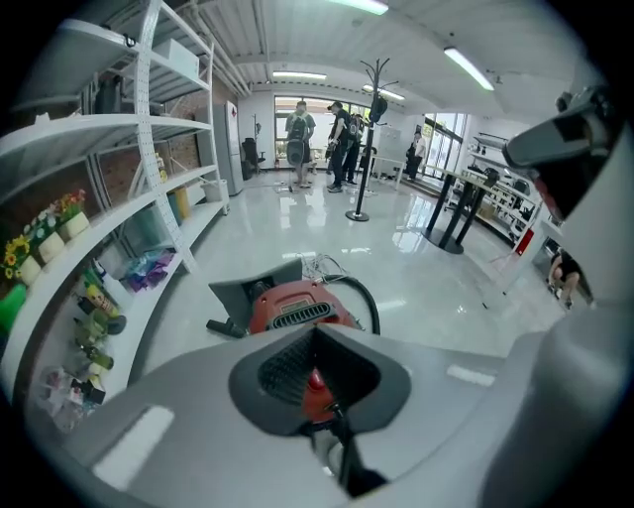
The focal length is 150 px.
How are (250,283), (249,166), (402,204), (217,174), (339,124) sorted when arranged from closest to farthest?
(250,283)
(217,174)
(339,124)
(402,204)
(249,166)

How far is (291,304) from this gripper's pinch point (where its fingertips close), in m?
0.199

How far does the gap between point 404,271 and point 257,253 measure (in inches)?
43.86

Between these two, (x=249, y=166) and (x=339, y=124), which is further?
(x=249, y=166)

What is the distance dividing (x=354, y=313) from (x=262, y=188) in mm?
2771

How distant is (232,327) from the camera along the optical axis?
0.593 m

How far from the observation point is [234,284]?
357 millimetres

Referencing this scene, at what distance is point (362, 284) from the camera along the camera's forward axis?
0.867 metres

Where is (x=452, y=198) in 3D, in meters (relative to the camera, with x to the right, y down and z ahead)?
(3.440, -1.476, 2.929)

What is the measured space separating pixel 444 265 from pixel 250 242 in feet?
5.607

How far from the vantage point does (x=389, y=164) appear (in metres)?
4.506

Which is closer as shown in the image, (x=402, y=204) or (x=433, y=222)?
(x=433, y=222)

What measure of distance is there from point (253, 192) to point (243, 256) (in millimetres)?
1807

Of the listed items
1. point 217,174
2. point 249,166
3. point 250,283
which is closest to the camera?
point 250,283

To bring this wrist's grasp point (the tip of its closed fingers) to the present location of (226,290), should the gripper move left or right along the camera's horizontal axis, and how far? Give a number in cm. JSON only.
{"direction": "left", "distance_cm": 25.0}

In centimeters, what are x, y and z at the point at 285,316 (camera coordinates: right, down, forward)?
(-5.4, 10.2, 24.7)

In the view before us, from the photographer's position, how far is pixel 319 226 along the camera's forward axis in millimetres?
1471

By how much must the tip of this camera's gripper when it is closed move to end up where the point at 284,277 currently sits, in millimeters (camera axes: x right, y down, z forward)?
(-100, 5, 310)

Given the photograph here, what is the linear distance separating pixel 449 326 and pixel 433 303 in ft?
0.594

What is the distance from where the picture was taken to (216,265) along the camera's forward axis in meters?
0.954

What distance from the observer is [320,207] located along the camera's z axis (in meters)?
1.891

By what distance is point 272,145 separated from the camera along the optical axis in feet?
13.161

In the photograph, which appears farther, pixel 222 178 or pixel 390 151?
pixel 390 151

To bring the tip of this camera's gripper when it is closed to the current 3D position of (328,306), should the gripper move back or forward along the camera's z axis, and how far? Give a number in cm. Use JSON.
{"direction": "forward", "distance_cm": 15.7}

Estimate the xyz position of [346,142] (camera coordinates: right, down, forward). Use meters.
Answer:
(0.499, -1.959, 2.187)

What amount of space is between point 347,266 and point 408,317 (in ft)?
1.648

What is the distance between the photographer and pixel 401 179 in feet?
15.033
